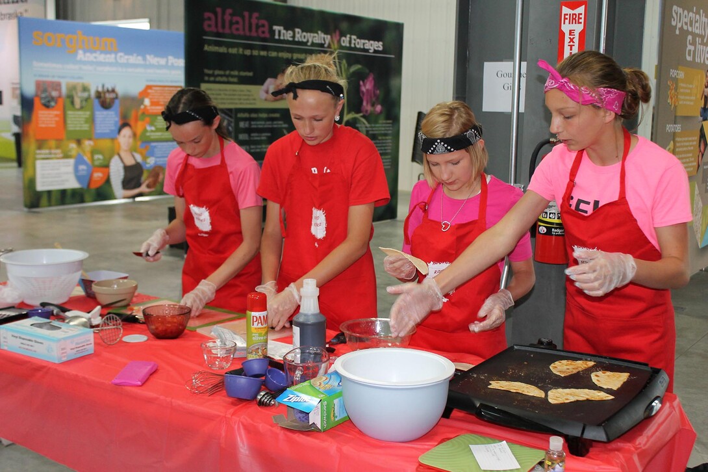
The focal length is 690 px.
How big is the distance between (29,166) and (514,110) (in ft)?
25.6

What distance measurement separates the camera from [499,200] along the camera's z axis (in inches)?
90.0

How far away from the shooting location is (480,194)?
2273 millimetres

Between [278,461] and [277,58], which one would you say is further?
[277,58]

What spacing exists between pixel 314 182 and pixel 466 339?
83cm

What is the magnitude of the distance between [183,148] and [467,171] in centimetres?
114

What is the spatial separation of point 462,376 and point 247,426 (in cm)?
52

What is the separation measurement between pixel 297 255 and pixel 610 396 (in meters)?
1.40

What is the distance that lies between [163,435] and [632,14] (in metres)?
2.91

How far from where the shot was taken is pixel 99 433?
182 cm

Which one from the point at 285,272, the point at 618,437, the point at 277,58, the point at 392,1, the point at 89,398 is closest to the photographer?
the point at 618,437

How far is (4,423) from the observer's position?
2041 mm

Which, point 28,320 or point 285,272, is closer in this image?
point 28,320

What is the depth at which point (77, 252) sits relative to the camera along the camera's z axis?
261cm

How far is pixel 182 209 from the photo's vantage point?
300cm

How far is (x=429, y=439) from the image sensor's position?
149 centimetres

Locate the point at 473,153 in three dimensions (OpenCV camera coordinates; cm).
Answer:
(39, -27, 221)

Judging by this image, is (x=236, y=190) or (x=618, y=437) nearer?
(x=618, y=437)

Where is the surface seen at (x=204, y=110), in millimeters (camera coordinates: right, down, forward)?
(-572, -481, 2621)

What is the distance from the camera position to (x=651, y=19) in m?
8.68

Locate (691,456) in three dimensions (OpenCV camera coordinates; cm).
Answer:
(157, 102, 318)

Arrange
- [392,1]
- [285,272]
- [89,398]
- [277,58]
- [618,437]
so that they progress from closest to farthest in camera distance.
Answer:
[618,437]
[89,398]
[285,272]
[277,58]
[392,1]

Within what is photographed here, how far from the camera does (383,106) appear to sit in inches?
356
